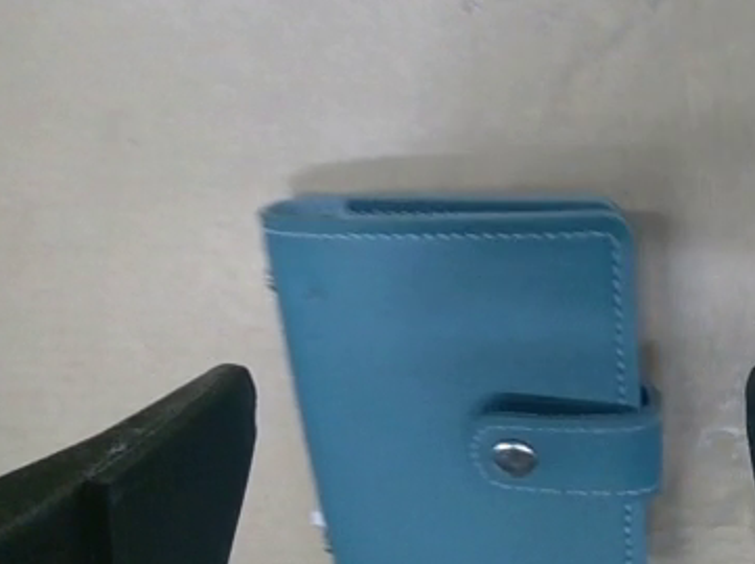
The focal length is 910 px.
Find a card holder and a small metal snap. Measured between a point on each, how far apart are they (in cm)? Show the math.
Card holder: at (456, 306), depth: about 18.4 cm
Small metal snap: at (513, 454), depth: about 19.1 cm
Gap across the image: about 3.3 cm
Depth gap = 19.1 - 18.4 = 0.7 cm
Total distance = sqrt(gap across the image^2 + depth gap^2) = sqrt(3.3^2 + 0.7^2) = 3.4 cm
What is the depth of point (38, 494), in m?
0.091
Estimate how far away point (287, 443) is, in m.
0.230
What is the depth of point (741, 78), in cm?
16.9
